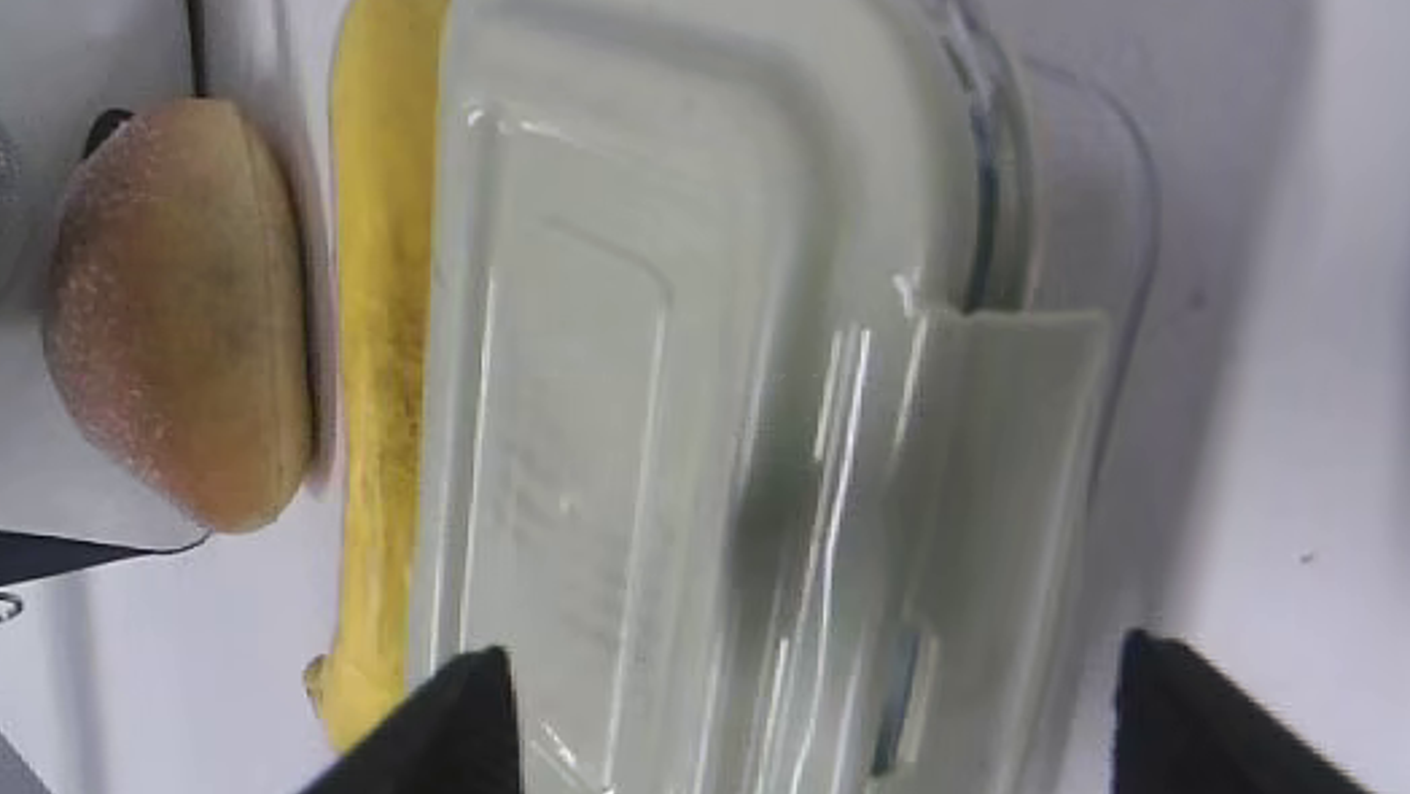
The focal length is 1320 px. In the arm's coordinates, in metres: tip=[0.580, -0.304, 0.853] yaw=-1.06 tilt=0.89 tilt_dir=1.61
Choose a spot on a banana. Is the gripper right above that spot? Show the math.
Banana: at (383, 84)
Spot straight below the gripper: (921, 701)
Error right in the picture ≈ -0.158 m
Error up in the picture ≈ 0.088 m
Picture right, in the arm's axes = (cos(yaw), sin(yaw)) = (cos(-1.06), sin(-1.06)) = (0.489, -0.872)
Picture up, in the arm's axes = (-sin(yaw), cos(yaw)) = (0.872, 0.489)
Move = error right · picture right + error up · picture up = -0.158 · (0.489, -0.872) + 0.088 · (0.872, 0.489) = (-0.001, 0.181) m
Goal = tip + move = (0.580, -0.304) + (-0.001, 0.181) = (0.579, -0.123) m
Distance to move = √((-0.001)² + 0.181²) = 0.181 m
Lined up (within 0.02 m)? 0.181 ≥ 0.02, so no
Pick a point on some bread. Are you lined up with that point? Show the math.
Bread: at (176, 313)
Spot straight below the gripper: (921, 701)
Error right in the picture ≈ -0.267 m
Error up in the picture ≈ 0.047 m
Picture right, in the arm's axes = (cos(yaw), sin(yaw)) = (cos(-1.06), sin(-1.06)) = (0.489, -0.872)
Picture up, in the arm's axes = (-sin(yaw), cos(yaw)) = (0.872, 0.489)
Move = error right · picture right + error up · picture up = -0.267 · (0.489, -0.872) + 0.047 · (0.872, 0.489) = (-0.090, 0.256) m
Goal = tip + move = (0.580, -0.304) + (-0.090, 0.256) = (0.490, -0.048) m
Distance to move = √((-0.090)² + 0.256²) = 0.271 m
Lined up (within 0.02 m)? 0.271 ≥ 0.02, so no
